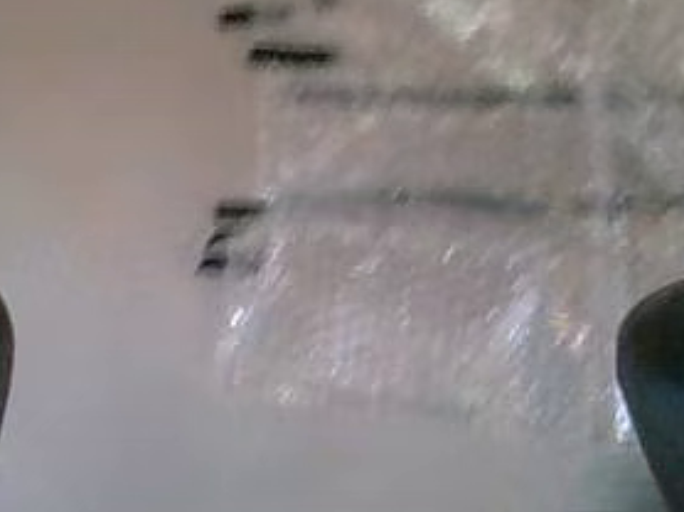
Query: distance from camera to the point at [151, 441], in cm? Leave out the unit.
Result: 57.6
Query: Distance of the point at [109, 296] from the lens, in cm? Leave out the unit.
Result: 58.6
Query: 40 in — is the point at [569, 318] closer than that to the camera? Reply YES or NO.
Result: YES.
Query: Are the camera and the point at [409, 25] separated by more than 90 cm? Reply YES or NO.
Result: NO.
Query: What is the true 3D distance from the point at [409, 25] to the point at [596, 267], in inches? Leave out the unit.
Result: 6.9
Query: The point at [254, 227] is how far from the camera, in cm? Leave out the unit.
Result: 57.9
